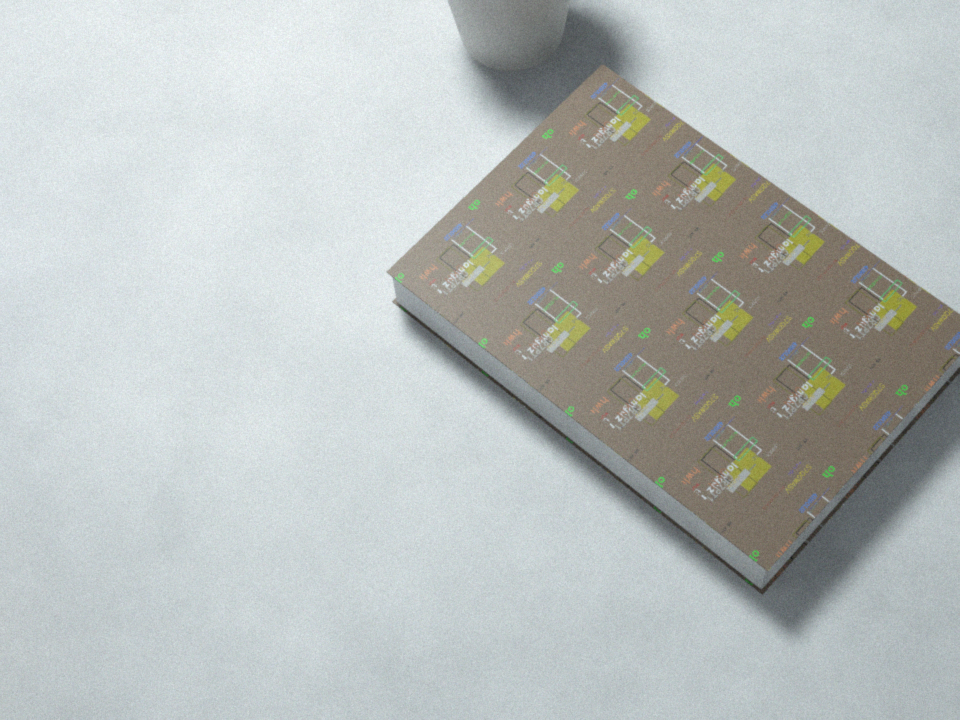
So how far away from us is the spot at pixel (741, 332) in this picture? about 97.8 centimeters
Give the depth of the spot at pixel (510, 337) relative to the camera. about 98.4 centimeters
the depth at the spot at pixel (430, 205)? about 105.8 centimeters
